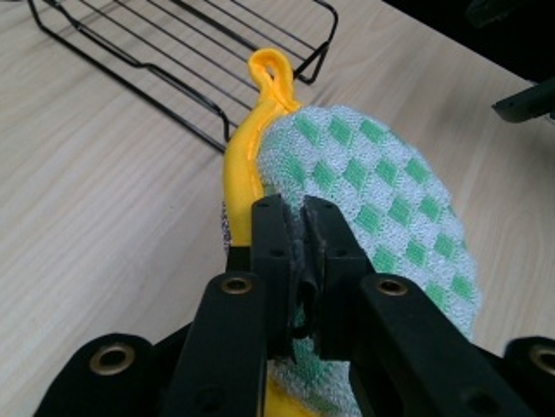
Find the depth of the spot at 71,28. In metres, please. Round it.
Estimated at 0.29 metres.
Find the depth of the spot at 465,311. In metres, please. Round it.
Estimated at 0.13 metres.
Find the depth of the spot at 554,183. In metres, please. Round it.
Estimated at 0.33 metres.
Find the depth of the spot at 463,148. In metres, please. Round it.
Estimated at 0.32 metres.
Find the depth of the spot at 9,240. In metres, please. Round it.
Estimated at 0.20 metres.
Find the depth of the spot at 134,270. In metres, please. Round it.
Estimated at 0.21 metres.
